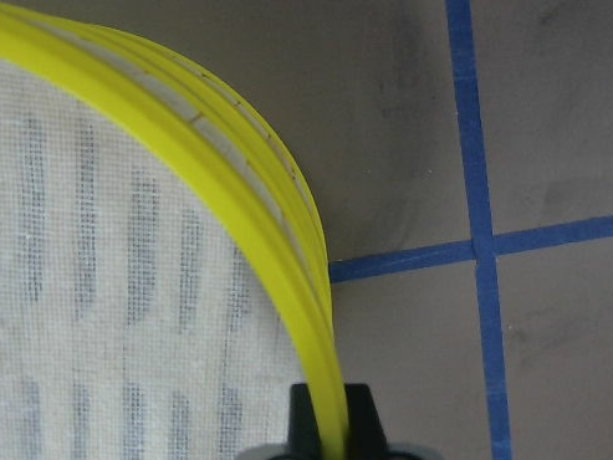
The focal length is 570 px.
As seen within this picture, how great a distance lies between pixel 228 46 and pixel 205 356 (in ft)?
0.447

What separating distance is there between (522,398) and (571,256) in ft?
0.244

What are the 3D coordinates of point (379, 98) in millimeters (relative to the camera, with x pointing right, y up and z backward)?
(32, 56, -246)

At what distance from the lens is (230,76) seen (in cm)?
24.0

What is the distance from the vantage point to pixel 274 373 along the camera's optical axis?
160 millimetres

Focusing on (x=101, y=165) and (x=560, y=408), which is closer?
(x=101, y=165)

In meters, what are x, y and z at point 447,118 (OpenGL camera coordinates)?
(0.061, 0.048, -0.249)

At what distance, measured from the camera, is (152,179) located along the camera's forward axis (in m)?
0.144

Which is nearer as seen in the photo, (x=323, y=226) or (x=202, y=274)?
(x=202, y=274)

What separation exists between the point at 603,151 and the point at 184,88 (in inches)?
7.88

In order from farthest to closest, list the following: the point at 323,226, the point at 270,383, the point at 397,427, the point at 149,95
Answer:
1. the point at 397,427
2. the point at 323,226
3. the point at 270,383
4. the point at 149,95

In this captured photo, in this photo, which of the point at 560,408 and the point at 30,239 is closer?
the point at 30,239

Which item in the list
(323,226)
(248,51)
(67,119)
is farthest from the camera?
(323,226)

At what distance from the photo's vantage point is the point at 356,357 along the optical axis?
0.911 ft

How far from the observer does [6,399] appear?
0.164 metres

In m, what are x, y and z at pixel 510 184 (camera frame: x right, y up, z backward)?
(0.091, 0.020, -0.259)

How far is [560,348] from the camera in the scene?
282 millimetres

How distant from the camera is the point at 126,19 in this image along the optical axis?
23.2 cm

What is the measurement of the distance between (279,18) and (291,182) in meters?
0.080

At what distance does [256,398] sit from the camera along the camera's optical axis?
16.3 cm

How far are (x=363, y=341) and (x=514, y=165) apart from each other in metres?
0.106

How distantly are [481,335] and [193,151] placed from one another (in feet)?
0.680

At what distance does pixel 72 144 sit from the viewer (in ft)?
0.464
